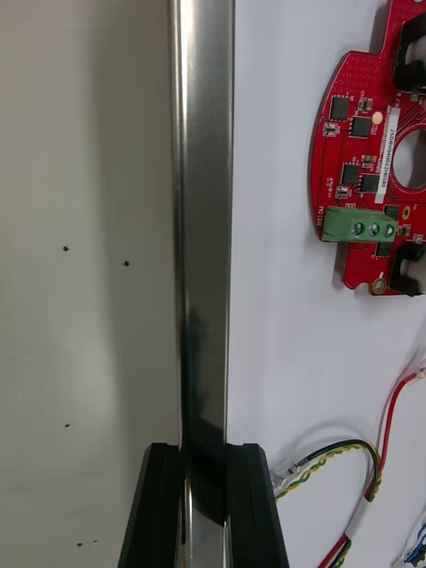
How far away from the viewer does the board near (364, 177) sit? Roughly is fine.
0.13 metres
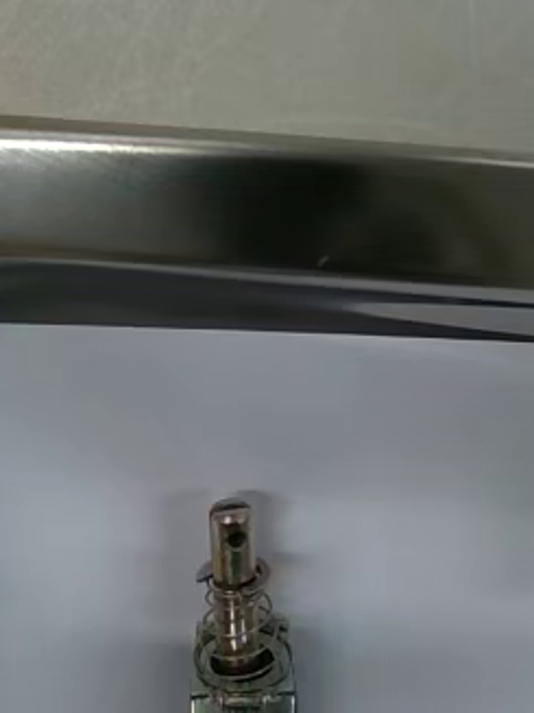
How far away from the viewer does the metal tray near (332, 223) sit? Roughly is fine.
0.08 metres
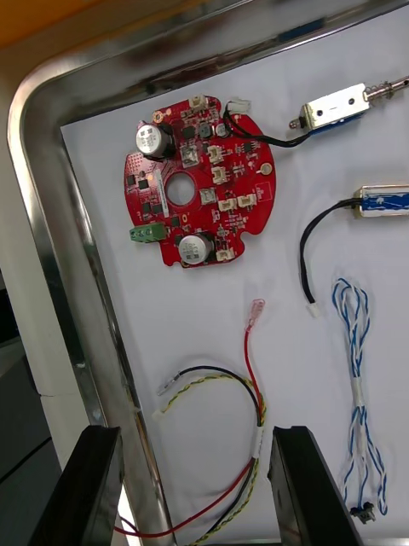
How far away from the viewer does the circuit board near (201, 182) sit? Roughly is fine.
0.19 metres
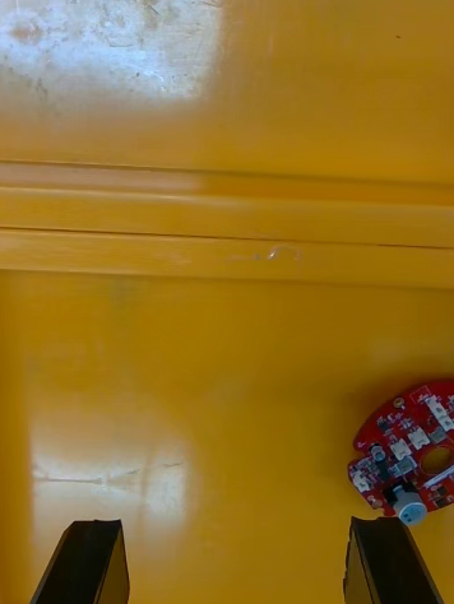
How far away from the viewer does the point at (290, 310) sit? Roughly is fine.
0.25 metres
